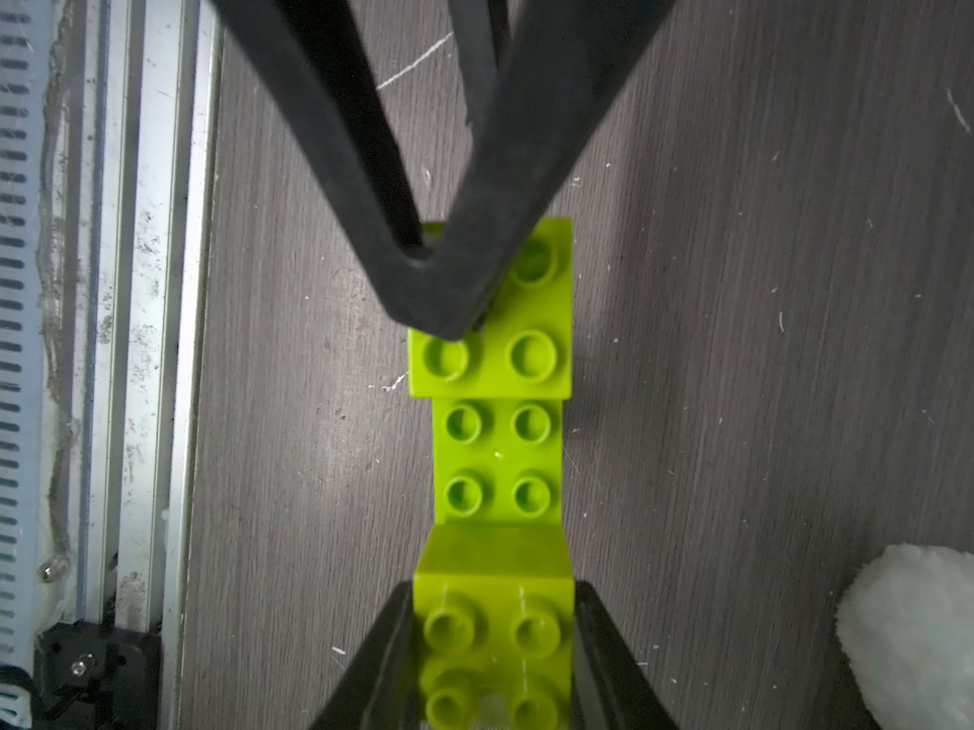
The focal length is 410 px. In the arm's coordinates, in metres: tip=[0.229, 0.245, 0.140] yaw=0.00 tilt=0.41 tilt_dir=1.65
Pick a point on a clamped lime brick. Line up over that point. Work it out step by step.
Clamped lime brick: at (495, 632)
Where the gripper would land: (511, 452)
Error right in the image ≈ -0.001 m
Error up in the image ≈ 0.004 m
Image right, in the arm's axes = (cos(yaw), sin(yaw)) = (cos(0.00), sin(0.00)) = (1.000, 0.000)
Image up, in the arm's axes = (-sin(yaw), cos(yaw)) = (0.000, 1.000)
Move = error right × image right + error up × image up = -0.001 × (1.000, 0.000) + 0.004 × (0.000, 1.000) = (-0.001, 0.004) m
New position = tip + move = (0.229, 0.245) + (-0.001, 0.004) = (0.228, 0.249) m
Distance to move = √((-0.001)² + 0.004²) = 0.004 m
Already lined up (within 0.02 m)? 0.004 < 0.02, so yes
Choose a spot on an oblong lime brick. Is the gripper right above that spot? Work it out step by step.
Oblong lime brick: at (498, 457)
Where the gripper would land: (511, 452)
Error right in the image ≈ -0.001 m
Error up in the image ≈ 0.031 m
Image right, in the arm's axes = (cos(yaw), sin(yaw)) = (cos(0.00), sin(0.00)) = (1.000, 0.000)
Image up, in the arm's axes = (-sin(yaw), cos(yaw)) = (0.000, 1.000)
Move = error right × image right + error up × image up = -0.001 × (1.000, 0.000) + 0.031 × (0.000, 1.000) = (-0.001, 0.031) m
New position = tip + move = (0.229, 0.245) + (-0.001, 0.031) = (0.228, 0.276) m
Distance to move = √((-0.001)² + 0.031²) = 0.031 m
Lined up (within 0.02 m)? 0.031 ≥ 0.02, so no
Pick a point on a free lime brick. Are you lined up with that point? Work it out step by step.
Free lime brick: at (542, 354)
Where the gripper would land: (511, 452)
Error right in the image ≈ 0.008 m
Error up in the image ≈ 0.054 m
Image right, in the arm's axes = (cos(yaw), sin(yaw)) = (cos(0.00), sin(0.00)) = (1.000, 0.000)
Image up, in the arm's axes = (-sin(yaw), cos(yaw)) = (0.000, 1.000)
Move = error right × image right + error up × image up = 0.008 × (1.000, 0.000) + 0.054 × (0.000, 1.000) = (0.008, 0.054) m
New position = tip + move = (0.229, 0.245) + (0.008, 0.054) = (0.237, 0.299) m
Distance to move = √(0.008² + 0.054²) = 0.055 m
Lined up (within 0.02 m)? 0.055 ≥ 0.02, so no
